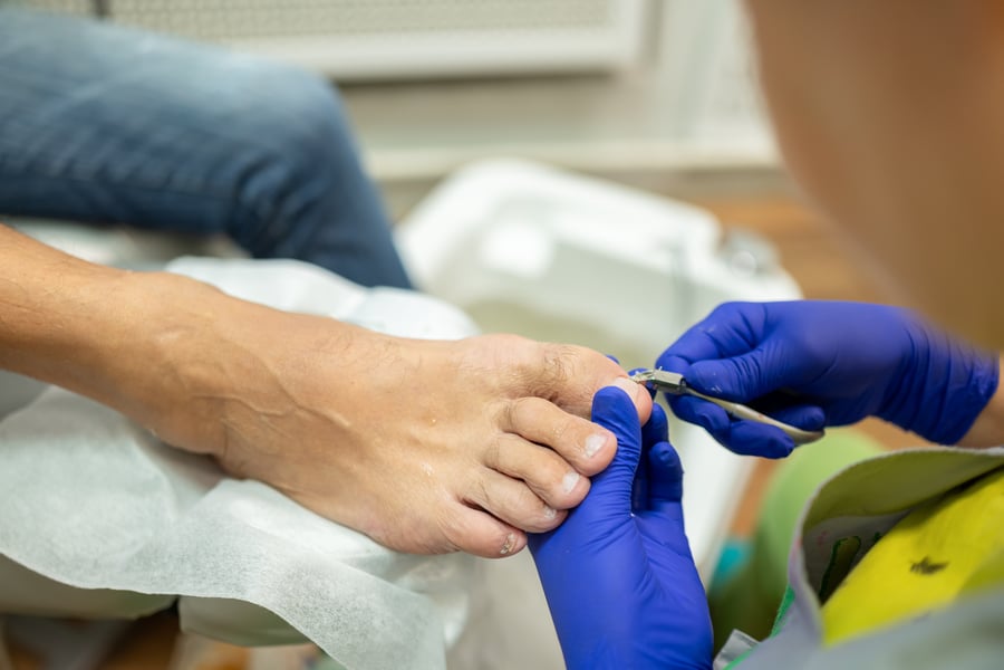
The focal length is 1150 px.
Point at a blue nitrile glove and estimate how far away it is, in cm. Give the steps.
Position in the image: (828, 371)
Endpoints: (657, 364), (995, 377)
Size in the image = √((995 − 657)² + (377 − 364)²) = 338 px
True size ≈ 17.2 cm
Distance from the camera = focal length × true size / size in the image = 1150 × 17.2 / 338 = 58.5 cm
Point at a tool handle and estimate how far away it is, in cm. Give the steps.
Position in the image: (760, 418)
Endpoints: (684, 388), (818, 439)
Size in the image = √((818 − 684)² + (439 − 388)²) = 143 px
True size ≈ 6.9 cm
Distance from the camera = focal length × true size / size in the image = 1150 × 6.9 / 143 = 55.5 cm
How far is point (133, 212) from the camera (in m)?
0.708
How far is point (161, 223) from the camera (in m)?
0.718
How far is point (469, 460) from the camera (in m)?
0.557
